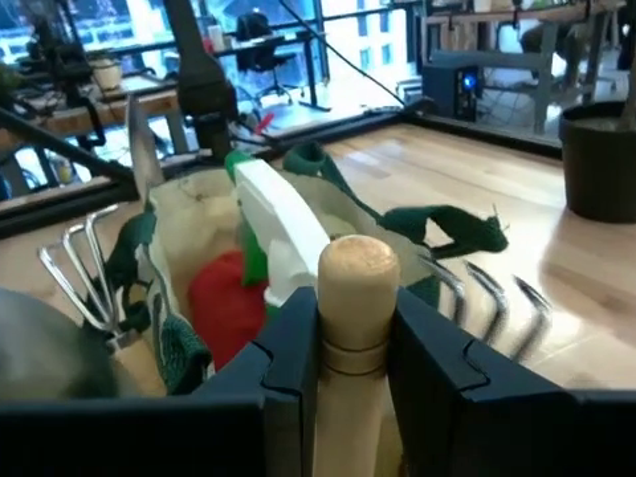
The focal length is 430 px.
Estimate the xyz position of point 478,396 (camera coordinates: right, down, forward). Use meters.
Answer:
(0.023, 0.022, 0.061)

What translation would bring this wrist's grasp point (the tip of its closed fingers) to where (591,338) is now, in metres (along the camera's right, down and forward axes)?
(0.181, 0.053, 0.190)

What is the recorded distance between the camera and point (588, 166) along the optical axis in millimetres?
410

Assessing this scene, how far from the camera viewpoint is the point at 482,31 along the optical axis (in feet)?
11.830

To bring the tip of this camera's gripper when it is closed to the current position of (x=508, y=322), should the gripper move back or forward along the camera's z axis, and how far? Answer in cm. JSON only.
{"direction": "forward", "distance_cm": 21.4}

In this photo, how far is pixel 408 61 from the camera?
484.9cm

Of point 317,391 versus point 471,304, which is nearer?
point 317,391

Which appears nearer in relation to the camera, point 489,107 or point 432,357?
point 432,357

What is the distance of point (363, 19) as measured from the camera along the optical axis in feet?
15.541

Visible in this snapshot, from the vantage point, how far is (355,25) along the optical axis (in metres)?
4.774

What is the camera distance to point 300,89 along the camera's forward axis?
4.969 meters

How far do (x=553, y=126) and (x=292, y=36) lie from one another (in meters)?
2.906

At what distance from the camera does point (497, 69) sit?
11.839 ft

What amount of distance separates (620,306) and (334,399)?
319 mm

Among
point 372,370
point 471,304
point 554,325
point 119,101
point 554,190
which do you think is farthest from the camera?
point 119,101

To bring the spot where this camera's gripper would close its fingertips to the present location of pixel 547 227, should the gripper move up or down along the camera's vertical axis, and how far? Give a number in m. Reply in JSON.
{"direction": "up", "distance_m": 0.029}

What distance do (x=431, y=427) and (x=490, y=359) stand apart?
0.058ft

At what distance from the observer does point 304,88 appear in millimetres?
4962

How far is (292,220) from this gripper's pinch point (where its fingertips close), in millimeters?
48

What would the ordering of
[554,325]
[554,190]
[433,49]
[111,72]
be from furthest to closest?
[433,49] > [111,72] > [554,190] > [554,325]

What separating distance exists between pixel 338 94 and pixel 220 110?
14.590ft

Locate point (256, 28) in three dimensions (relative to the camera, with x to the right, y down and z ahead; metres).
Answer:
(-0.683, -2.330, 4.738)

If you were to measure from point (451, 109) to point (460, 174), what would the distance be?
3249 mm

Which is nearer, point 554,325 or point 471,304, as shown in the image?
point 554,325

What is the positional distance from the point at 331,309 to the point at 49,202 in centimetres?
68.7

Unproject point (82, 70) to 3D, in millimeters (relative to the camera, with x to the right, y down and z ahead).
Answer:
(-744, -531, 1346)

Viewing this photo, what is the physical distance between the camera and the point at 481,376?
0.212 ft
